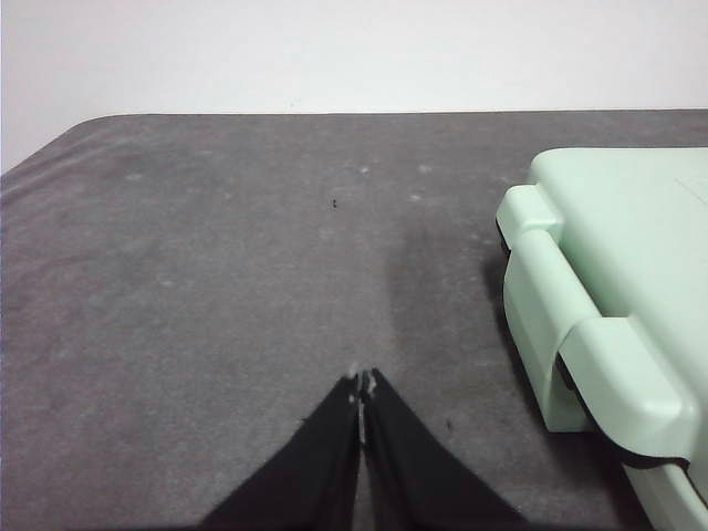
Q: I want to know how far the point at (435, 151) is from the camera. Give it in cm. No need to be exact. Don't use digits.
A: Fifty-seven centimetres.
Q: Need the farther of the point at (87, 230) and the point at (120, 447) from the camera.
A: The point at (87, 230).
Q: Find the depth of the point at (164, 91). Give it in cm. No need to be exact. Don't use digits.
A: Sixty-seven centimetres.
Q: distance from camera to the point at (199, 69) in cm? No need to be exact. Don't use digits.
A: Sixty-five centimetres.
